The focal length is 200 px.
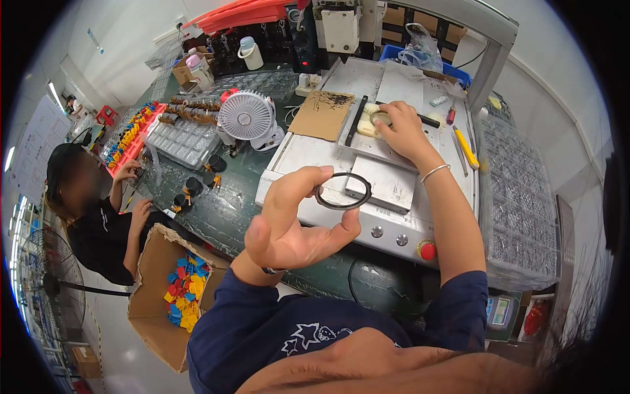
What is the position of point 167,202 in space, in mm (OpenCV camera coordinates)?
(-508, -8, 590)

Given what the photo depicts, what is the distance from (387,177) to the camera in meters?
0.341

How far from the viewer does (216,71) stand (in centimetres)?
85.4

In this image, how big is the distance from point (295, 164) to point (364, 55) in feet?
2.143

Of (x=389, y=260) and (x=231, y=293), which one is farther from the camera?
(x=389, y=260)

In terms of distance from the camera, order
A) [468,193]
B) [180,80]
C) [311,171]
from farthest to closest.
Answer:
[180,80] → [468,193] → [311,171]

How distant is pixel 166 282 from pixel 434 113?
3.404 ft

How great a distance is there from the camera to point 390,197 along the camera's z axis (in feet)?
1.079

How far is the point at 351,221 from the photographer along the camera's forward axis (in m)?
0.181

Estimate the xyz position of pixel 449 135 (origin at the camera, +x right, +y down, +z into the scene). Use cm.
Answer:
(34.3, -16.9, 38.7)

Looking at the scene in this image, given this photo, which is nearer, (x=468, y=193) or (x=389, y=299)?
(x=468, y=193)

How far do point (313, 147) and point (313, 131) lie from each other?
41 millimetres

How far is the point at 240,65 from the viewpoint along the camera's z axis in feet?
2.648

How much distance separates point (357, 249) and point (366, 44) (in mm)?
788

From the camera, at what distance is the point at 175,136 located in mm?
659

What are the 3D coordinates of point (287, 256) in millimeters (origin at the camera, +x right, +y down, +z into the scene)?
(-16, 37, 140)

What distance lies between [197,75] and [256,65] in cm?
29.9

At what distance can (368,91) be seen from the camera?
0.466m

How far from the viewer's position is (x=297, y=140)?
1.389 feet

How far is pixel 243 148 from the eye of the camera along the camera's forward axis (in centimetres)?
60.8

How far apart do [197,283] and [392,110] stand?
75.7 cm

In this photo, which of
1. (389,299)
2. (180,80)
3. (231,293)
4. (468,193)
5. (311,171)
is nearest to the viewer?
(311,171)
